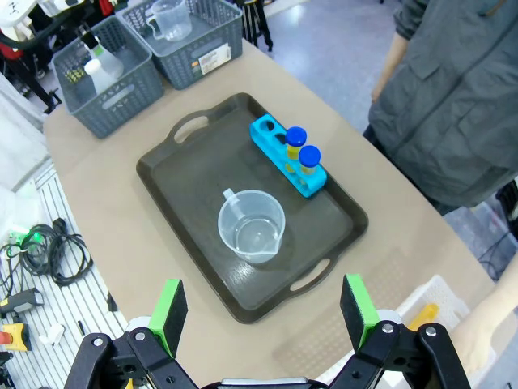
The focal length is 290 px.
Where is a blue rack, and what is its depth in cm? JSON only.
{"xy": [267, 133], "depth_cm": 52.5}
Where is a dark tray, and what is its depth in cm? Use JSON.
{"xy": [186, 176], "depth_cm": 57.3}
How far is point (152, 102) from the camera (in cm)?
65.4
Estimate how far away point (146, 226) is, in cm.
54.6
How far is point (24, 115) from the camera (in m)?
1.572
